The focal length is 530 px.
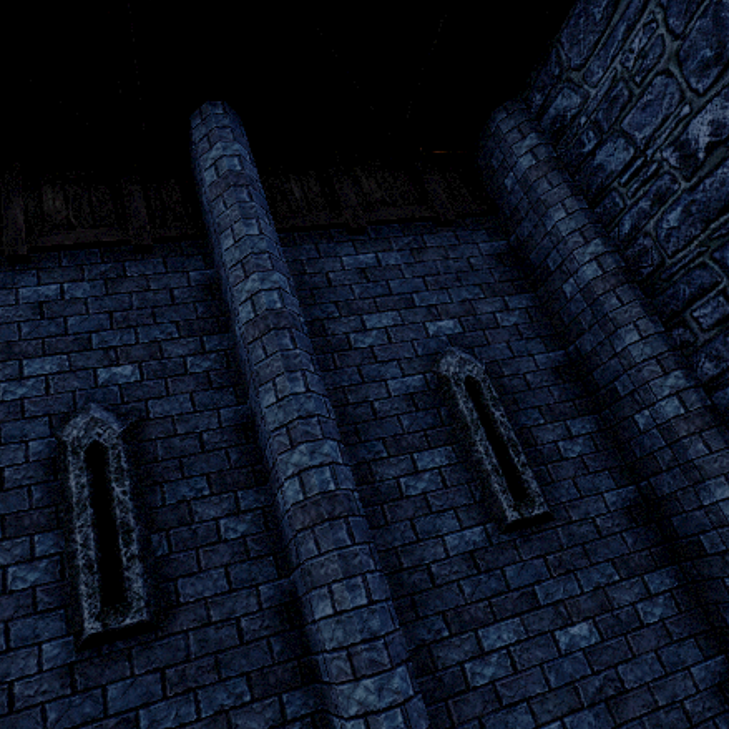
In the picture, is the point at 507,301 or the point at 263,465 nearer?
the point at 263,465

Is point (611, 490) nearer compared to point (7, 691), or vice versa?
point (7, 691)

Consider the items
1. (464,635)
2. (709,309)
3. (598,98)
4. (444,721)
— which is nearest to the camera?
(444,721)

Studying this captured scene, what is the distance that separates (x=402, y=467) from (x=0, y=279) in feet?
13.0

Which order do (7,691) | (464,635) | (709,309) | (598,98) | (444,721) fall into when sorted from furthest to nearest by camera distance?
(598,98)
(709,309)
(464,635)
(444,721)
(7,691)

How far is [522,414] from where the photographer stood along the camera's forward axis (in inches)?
208

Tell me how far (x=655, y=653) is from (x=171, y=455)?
4266 mm

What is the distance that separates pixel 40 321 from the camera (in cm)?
444

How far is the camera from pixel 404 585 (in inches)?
163

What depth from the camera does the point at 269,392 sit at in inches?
153

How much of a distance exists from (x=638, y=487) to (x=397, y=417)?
2.39 metres

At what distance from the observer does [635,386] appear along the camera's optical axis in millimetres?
5139

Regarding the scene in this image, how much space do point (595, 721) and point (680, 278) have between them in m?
3.72

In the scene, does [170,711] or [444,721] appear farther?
[444,721]

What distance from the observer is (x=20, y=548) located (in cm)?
353

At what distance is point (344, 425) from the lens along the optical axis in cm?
471

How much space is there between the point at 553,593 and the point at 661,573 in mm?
1100

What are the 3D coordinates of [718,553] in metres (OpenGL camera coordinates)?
(2.90, -1.59, -4.57)

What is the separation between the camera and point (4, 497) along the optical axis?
3667 mm

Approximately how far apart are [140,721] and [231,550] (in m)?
1.24

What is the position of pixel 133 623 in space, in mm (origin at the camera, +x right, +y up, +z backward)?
(-1596, -1792, -3412)

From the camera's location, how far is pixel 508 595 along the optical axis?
171 inches

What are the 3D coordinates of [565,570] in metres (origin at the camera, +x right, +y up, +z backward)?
(1.69, -1.77, -4.58)
